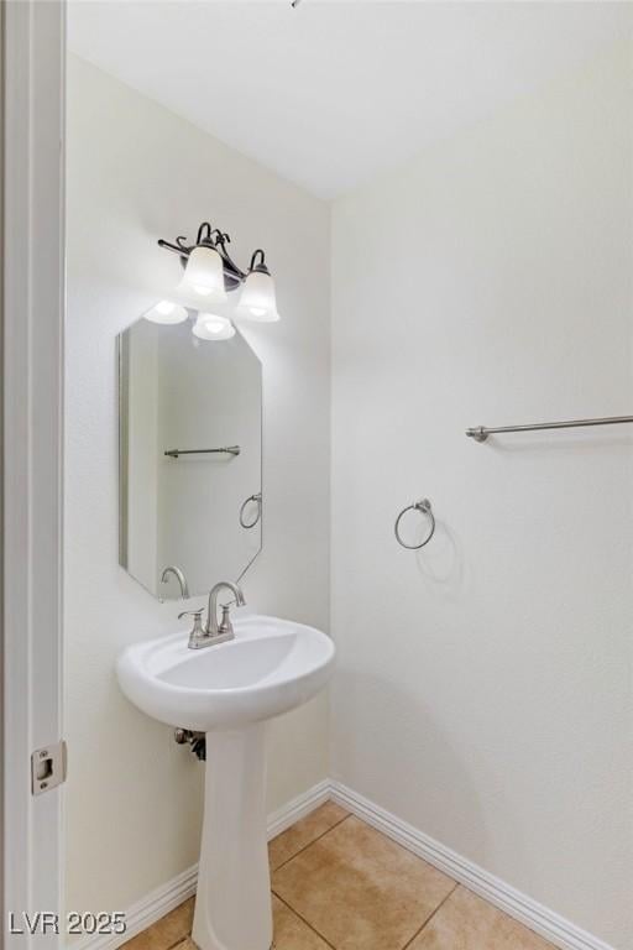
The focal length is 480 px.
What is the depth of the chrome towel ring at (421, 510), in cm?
170.0
